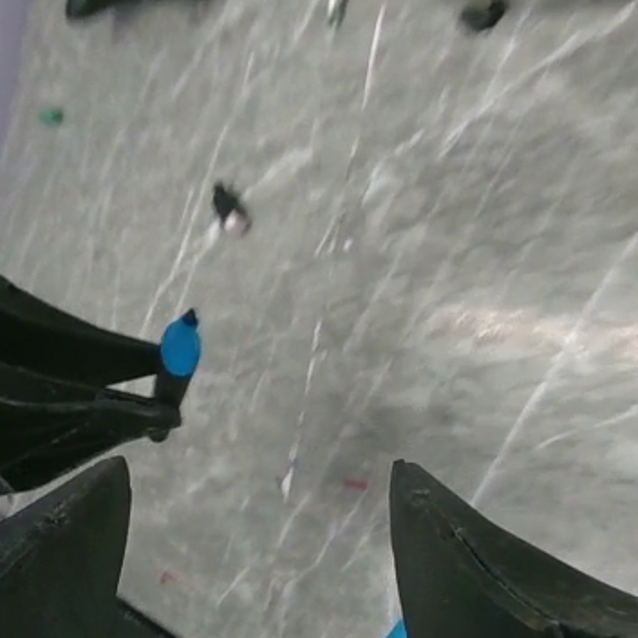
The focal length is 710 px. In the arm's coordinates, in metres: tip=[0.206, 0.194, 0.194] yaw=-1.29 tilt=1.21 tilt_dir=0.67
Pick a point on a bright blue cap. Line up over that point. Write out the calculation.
Bright blue cap: at (181, 347)
Spot straight below the gripper: (616, 495)
Gap right in the picture: about -0.124 m
Gap up in the picture: about 0.061 m
Picture right, in the arm's axes = (cos(yaw), sin(yaw)) = (cos(-1.29), sin(-1.29)) = (0.277, -0.961)
Picture up, in the arm's axes = (-sin(yaw), cos(yaw)) = (0.961, 0.277)
Move = gap right * picture right + gap up * picture up = -0.124 * (0.277, -0.961) + 0.061 * (0.961, 0.277) = (0.024, 0.136) m
Goal = tip + move = (0.206, 0.194) + (0.024, 0.136) = (0.230, 0.330) m
Distance to move = sqrt(0.024^2 + 0.136^2) = 0.138 m
Lined up before the move (within 0.02 m)? 0.138 >= 0.02, so no
